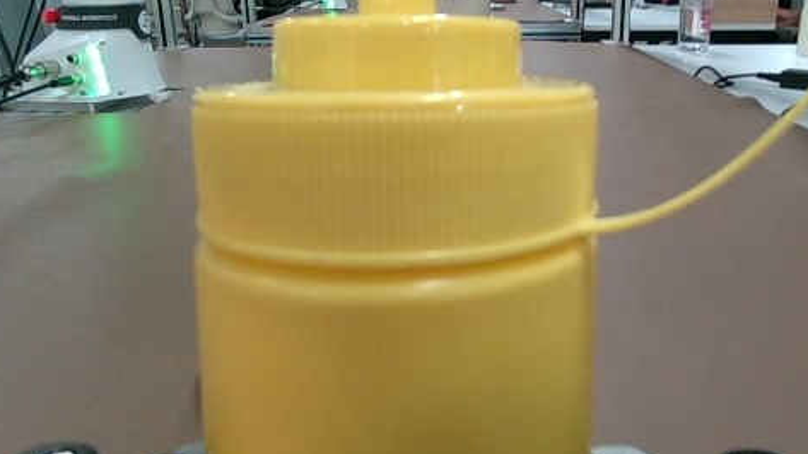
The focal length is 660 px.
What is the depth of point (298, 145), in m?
0.079
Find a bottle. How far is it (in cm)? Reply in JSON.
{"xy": [397, 318], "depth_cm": 8.1}
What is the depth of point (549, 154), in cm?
8.7
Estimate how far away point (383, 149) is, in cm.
7.8
